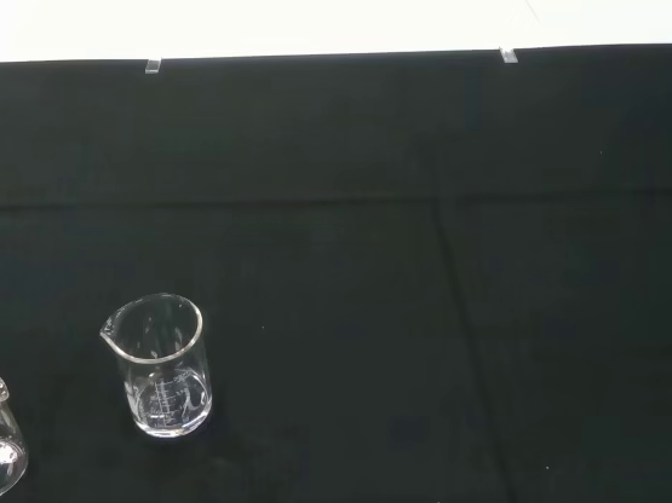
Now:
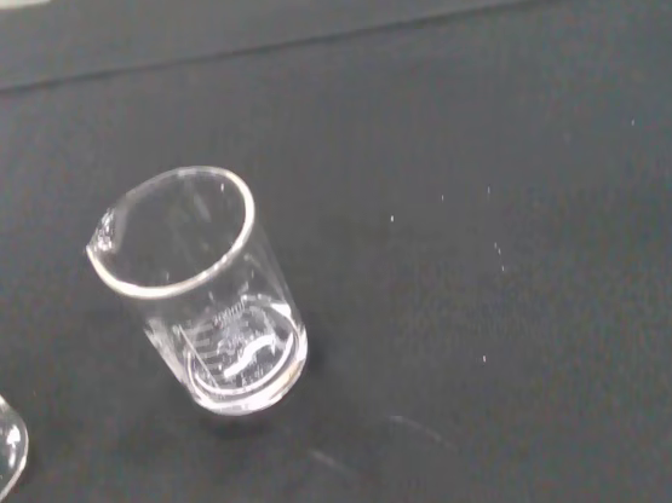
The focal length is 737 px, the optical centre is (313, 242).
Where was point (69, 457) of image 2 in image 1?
[58, 462]
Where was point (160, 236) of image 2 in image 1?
[140, 329]
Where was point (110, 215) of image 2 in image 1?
[116, 315]
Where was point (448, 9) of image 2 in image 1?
[302, 196]
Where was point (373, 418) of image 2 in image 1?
[249, 442]
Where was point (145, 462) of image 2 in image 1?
[110, 465]
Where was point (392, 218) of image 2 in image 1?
[264, 327]
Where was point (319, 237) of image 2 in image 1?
[218, 336]
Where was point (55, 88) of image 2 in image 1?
[20, 212]
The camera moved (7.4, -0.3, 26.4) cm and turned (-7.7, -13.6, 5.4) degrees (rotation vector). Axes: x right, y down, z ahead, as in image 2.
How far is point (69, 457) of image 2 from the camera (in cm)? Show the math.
Same point in image 1: (58, 462)
Lens distortion: small
Without the rotation = (58, 462) rotated by (7.7, 13.6, -5.4) degrees = (262, 363)
Shift in x = 262 − 69 = 193 px
Pixels from centre = 262 − 313 = -51 px
Depth = (focal length × move right − pixels from centre × move ahead) / shift = (737 × 7.4 − (-51) × 26.4) / 193 = (5453.8 − (-1346.4)) / 193 = 6800.2 / 193 = 35.2 cm
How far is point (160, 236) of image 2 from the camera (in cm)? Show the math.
Same point in image 1: (140, 329)
Lens distortion: small
Without the rotation = (140, 329) rotated by (7.7, 13.6, -5.4) degrees = (323, 236)
Shift in x = 323 − 160 = 163 px
Pixels from centre = 323 − 313 = 10 px
Depth = (focal length × move right − pixels from centre × move ahead) / shift = (737 × 7.4 − 10 × 26.4) / 163 = (5453.8 − 264) / 163 = 5189.8 / 163 = 31.8 cm
